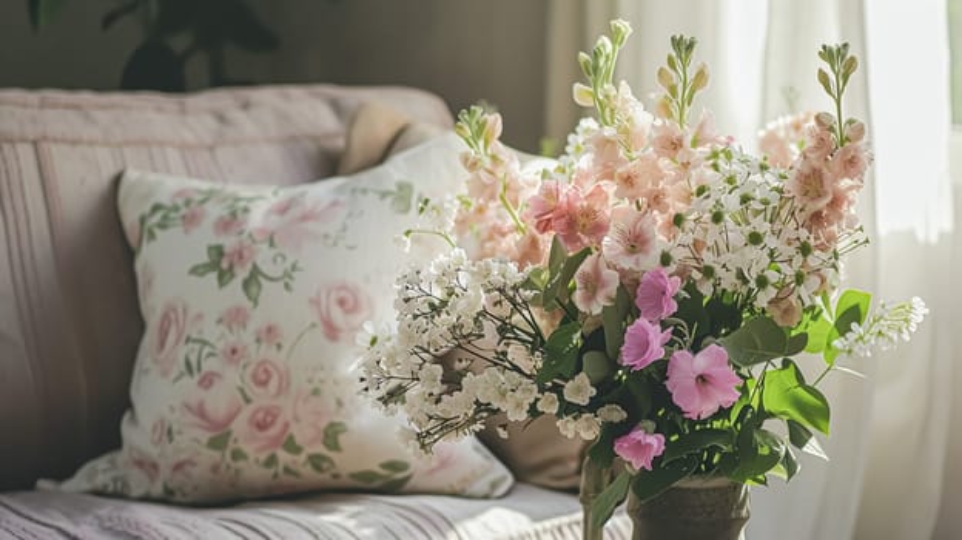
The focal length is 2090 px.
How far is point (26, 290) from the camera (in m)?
2.612
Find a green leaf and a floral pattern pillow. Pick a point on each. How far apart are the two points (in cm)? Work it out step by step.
Green leaf: pixel (794, 398), depth: about 188.8 cm
Floral pattern pillow: pixel (273, 340), depth: about 246.1 cm
Difference across the image: about 52.8 cm
Depth difference = 246.1 - 188.8 = 57.3 cm
Straight-line distance = sqrt(difference across the image^2 + depth difference^2) = sqrt(52.8^2 + 57.3^2) = 77.9 cm
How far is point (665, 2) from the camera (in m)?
2.934
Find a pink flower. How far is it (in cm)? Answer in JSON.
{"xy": [702, 381], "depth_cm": 178.3}
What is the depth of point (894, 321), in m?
1.883
